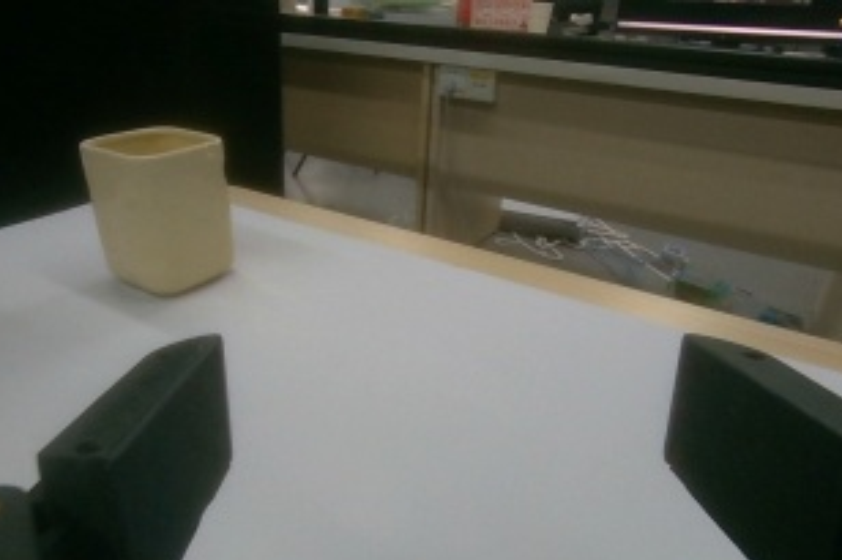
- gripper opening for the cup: 10 cm
